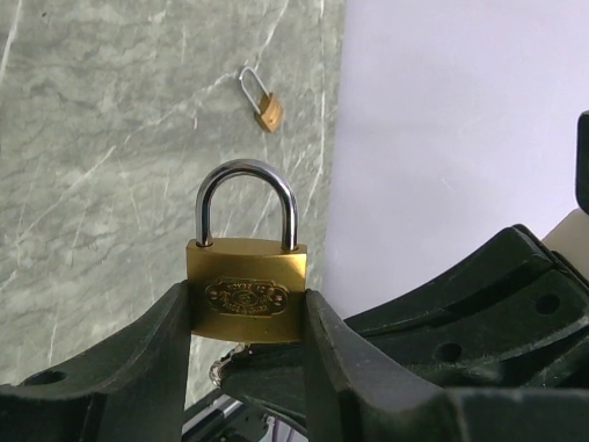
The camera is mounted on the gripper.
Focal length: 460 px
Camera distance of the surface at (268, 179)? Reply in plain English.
The camera is 13.0 centimetres from the surface at (268, 179).

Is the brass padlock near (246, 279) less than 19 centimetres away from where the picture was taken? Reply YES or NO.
YES

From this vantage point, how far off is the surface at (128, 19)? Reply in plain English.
It's roughly 30.8 centimetres from the lens.

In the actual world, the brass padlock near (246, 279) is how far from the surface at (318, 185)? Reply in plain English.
That's roughly 46.2 centimetres.

